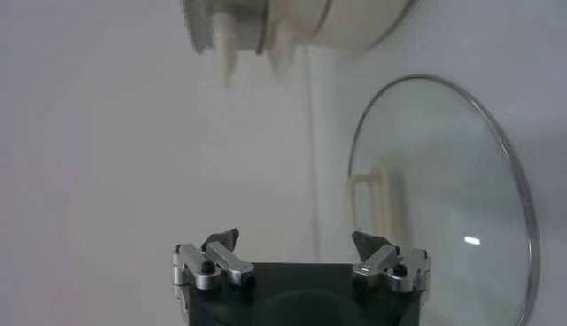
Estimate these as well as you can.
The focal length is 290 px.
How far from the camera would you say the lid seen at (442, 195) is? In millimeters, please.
About 275 mm
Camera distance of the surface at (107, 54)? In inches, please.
About 22.3 in
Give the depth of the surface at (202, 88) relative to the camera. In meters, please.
About 0.601 m
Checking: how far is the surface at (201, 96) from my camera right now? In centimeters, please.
About 60.0 cm
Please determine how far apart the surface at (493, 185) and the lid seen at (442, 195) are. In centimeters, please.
About 5.4 cm
